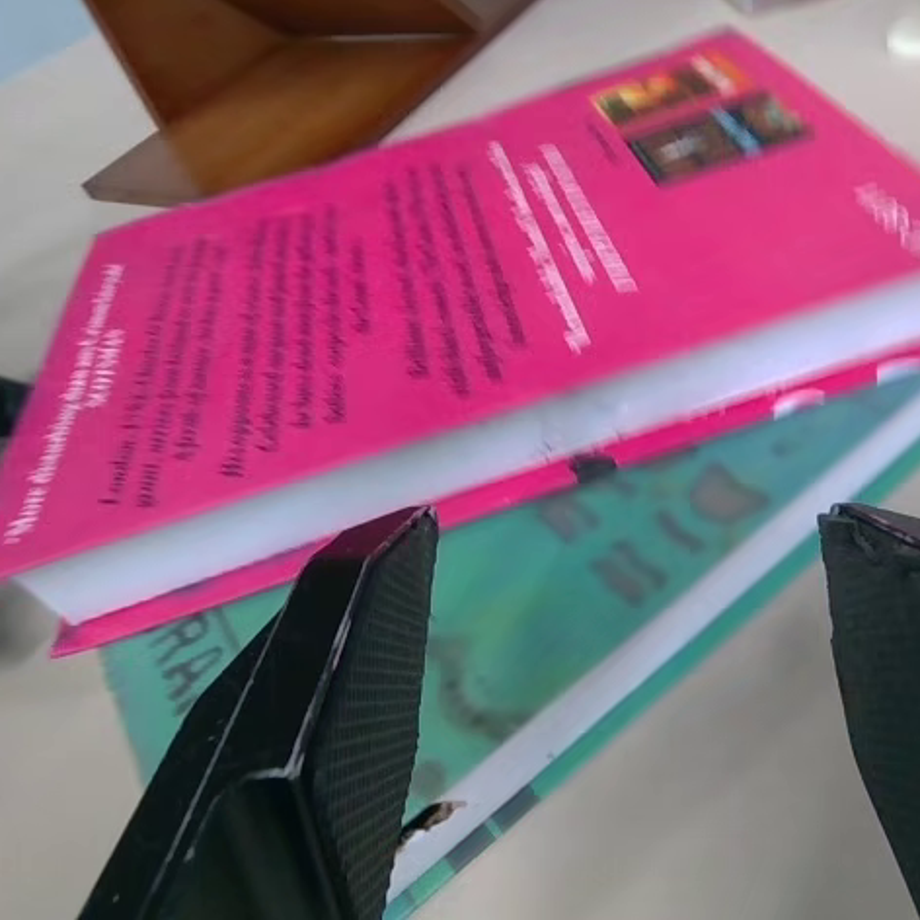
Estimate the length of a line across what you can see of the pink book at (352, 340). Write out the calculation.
Actual size ≈ 22.2 cm
Opposite edges: (7, 456), (902, 158)
Apparent size = √((902 - 7)² + (456 - 158)²) = 943 px
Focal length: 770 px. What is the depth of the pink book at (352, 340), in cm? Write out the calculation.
Depth = focal length × actual size / apparent size = 770 × 22.2 / 943 = 18.1 cm
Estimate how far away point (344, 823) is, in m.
0.065
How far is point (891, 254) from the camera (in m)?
0.162
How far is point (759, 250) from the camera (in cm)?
17.2
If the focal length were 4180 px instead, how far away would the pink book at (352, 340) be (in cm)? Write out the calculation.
Depth = focal length × actual size / apparent size = 4180 × 22.2 / 943 = 98.4 cm
